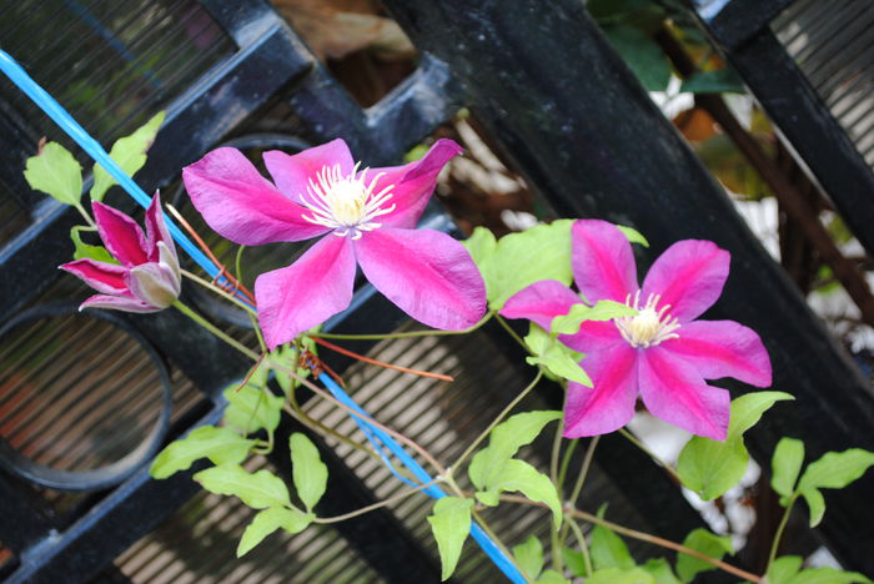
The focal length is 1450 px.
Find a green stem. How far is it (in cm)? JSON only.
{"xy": [400, 335], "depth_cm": 61.5}
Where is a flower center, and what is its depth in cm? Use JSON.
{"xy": [346, 201], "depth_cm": 54.1}
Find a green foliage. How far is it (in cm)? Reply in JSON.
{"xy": [726, 454], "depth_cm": 59.6}
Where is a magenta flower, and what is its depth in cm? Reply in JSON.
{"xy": [350, 232], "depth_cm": 54.5}
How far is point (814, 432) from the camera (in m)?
0.725
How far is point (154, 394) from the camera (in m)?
0.701
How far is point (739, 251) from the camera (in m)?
0.701
